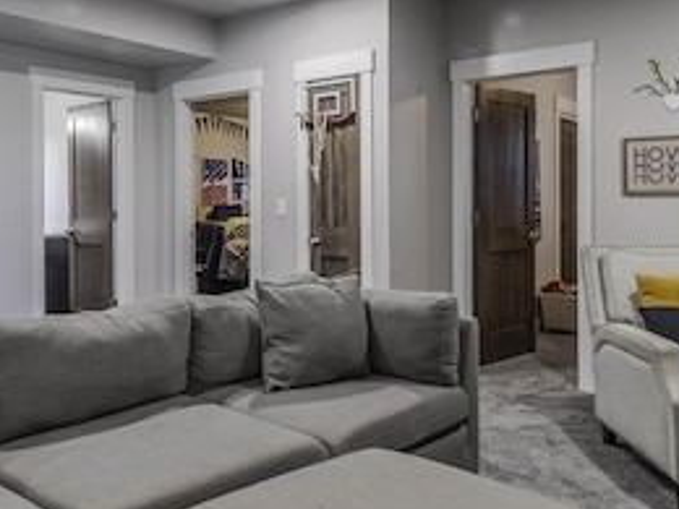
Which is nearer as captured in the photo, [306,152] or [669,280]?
[669,280]

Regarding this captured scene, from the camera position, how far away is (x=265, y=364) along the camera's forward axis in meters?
2.81

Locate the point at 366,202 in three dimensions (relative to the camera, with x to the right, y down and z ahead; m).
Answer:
(0.16, -0.36, 4.64)

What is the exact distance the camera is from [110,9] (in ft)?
14.8

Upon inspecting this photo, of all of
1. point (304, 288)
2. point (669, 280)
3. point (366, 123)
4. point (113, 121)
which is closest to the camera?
point (304, 288)

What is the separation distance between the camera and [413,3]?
4.65 m

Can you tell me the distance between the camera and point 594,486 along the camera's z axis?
314cm

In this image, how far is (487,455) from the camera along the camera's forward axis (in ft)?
11.5

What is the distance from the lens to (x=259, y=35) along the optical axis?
5.07 m

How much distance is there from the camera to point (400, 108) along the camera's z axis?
15.0ft

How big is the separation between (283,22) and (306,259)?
5.63 feet

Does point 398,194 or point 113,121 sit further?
point 113,121

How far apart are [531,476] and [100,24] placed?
145 inches

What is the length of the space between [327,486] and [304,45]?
364 cm

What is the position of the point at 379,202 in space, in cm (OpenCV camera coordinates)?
(24, -35, 457)

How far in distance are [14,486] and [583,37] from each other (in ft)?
13.2

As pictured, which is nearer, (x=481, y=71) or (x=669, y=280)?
(x=669, y=280)

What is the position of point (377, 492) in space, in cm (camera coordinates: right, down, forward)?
(8, 58, 181)

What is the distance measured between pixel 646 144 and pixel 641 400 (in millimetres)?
1780

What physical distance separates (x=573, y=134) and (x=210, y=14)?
13.5 ft

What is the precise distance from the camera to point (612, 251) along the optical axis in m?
3.84

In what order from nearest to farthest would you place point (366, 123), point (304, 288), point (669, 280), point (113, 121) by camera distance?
1. point (304, 288)
2. point (669, 280)
3. point (366, 123)
4. point (113, 121)

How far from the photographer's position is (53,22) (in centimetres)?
419
